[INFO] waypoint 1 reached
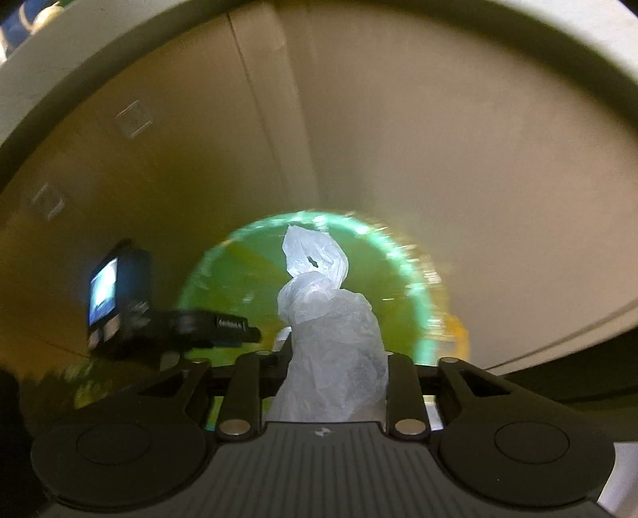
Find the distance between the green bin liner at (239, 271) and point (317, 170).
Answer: Approximately 18 centimetres.
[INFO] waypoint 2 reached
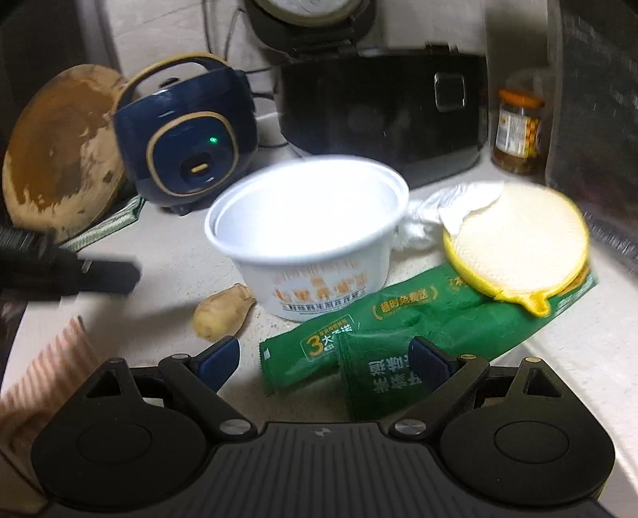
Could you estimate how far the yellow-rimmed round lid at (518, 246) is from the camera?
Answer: That's 16 centimetres.
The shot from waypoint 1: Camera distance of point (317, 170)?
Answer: 39 centimetres, roughly.
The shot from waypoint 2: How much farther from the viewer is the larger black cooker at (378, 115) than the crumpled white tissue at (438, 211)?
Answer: Around 7 centimetres, I think.
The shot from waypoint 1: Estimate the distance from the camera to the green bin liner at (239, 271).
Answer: Maybe 42 centimetres.
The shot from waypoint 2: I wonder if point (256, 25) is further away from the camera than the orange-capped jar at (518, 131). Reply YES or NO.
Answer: YES
